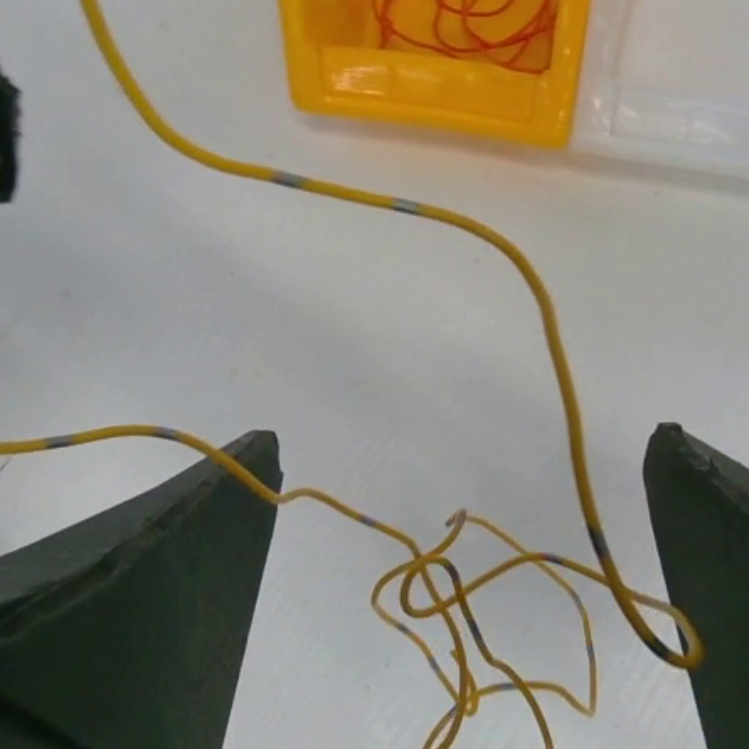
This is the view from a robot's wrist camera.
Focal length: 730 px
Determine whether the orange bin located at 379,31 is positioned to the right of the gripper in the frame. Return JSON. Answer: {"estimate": false}
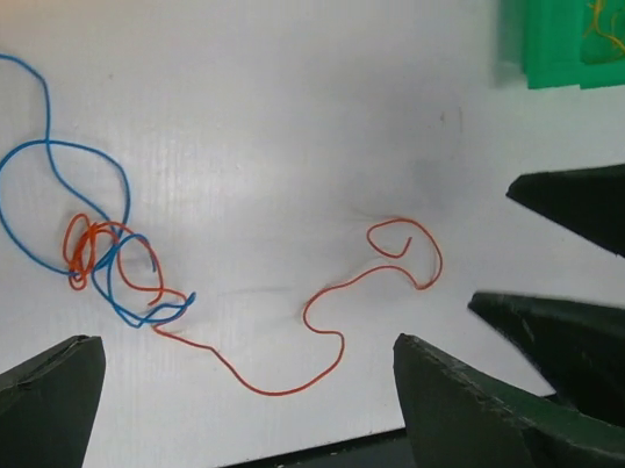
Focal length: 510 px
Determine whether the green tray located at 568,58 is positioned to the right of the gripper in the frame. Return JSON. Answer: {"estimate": true}
